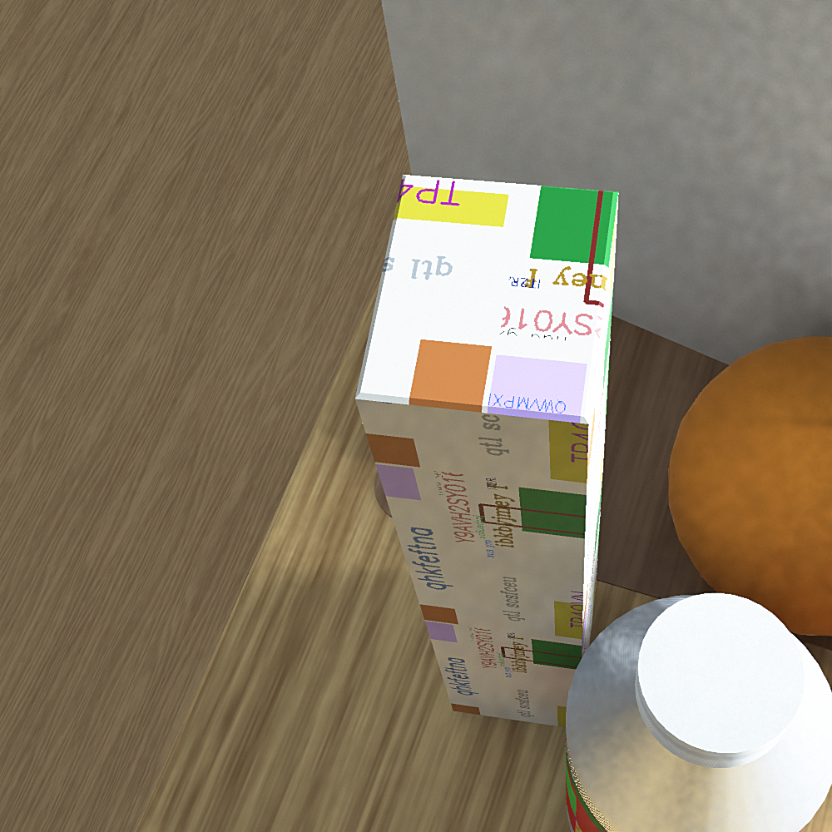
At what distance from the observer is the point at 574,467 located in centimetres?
21.3

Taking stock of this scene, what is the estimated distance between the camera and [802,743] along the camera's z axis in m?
0.26

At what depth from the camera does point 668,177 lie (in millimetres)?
354

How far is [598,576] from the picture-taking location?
392mm

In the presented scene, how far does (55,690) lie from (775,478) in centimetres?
87.6

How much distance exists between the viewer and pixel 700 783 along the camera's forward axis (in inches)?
10.05

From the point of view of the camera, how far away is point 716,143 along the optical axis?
0.33 meters

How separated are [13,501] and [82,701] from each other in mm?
198

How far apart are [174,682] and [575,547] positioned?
884 mm

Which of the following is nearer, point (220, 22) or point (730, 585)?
point (730, 585)

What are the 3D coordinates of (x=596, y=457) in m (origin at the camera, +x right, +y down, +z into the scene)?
(0.034, 0.008, 0.252)

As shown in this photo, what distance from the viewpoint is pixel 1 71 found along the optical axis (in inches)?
54.89

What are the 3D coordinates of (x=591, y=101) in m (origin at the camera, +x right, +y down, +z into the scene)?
(0.046, -0.082, 0.343)

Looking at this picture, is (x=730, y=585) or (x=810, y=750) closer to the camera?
(x=810, y=750)

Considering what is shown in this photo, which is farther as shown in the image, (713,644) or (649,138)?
(649,138)

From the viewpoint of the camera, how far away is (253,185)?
1.29m

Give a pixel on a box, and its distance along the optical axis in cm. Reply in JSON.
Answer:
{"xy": [496, 427], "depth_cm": 20.5}

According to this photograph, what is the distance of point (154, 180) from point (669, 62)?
105.3 centimetres
